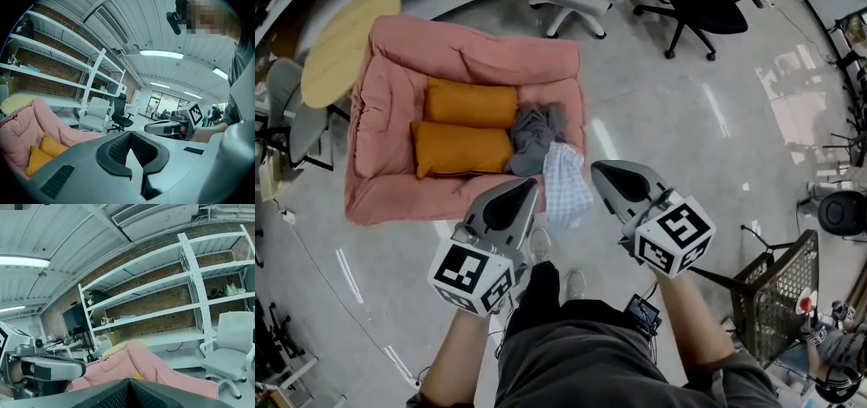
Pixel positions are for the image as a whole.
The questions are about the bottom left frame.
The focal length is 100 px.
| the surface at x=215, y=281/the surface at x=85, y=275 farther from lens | the surface at x=85, y=275 |
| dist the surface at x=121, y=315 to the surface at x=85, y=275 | 5.4 feet |
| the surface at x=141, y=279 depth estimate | 7.1 feet |
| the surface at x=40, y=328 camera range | 15.2 feet |
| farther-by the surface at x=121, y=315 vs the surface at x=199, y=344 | 2.6 feet |
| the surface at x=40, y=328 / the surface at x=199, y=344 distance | 22.9 feet |
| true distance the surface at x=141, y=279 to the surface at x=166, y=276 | 1.7 feet |
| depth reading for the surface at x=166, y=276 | 6.4 feet |
